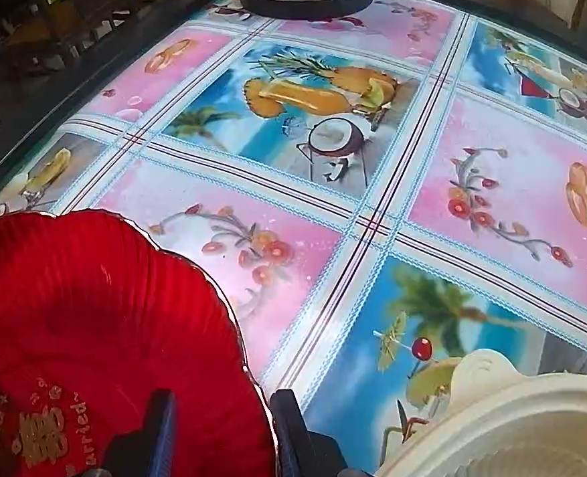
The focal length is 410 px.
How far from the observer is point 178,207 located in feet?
0.660

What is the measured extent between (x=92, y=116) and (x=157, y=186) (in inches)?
3.74

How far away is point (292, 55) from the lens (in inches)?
11.10

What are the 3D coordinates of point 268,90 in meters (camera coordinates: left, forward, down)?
(0.013, 0.256, -0.096)

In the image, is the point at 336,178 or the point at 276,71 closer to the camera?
the point at 336,178

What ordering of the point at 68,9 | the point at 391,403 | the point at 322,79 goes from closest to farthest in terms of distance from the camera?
1. the point at 391,403
2. the point at 322,79
3. the point at 68,9

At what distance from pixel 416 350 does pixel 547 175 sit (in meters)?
0.142

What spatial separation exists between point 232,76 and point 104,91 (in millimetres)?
96

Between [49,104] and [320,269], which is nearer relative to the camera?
[320,269]

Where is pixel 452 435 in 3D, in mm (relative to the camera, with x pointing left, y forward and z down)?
(-44, 94, 49)

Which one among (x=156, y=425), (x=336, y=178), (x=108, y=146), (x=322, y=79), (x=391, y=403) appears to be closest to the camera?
(x=156, y=425)

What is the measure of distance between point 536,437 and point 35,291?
0.220 meters

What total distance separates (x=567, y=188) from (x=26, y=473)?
311 mm

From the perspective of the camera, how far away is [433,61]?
10.88 inches

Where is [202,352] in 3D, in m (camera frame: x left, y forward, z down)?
(0.033, 0.146, 0.042)

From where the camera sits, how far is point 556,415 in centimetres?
10.1

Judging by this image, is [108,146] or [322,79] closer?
[108,146]

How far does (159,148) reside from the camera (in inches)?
8.97

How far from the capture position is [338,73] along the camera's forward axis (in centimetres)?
26.6

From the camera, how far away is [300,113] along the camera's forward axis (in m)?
0.240

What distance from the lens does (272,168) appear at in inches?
8.41

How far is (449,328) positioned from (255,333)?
0.080 m

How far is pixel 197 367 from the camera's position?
0.473ft
